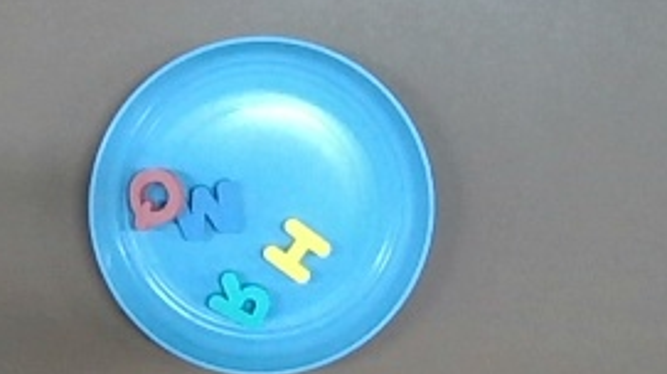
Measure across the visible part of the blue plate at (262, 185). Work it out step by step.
True span: about 19.7 cm
Edges: (89, 206), (434, 206)
Span in the image = 434 - 89 = 345 px
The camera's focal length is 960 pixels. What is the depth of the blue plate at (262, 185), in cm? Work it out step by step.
Distance = focal length * true span / span in the image = 960 * 19.7 / 345 = 54.8 cm
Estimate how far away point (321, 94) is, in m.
0.551
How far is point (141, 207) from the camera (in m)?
0.554
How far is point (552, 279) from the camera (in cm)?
57.5
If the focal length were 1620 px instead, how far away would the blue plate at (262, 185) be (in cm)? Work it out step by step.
Distance = focal length * true span / span in the image = 1620 * 19.7 / 345 = 92.5 cm
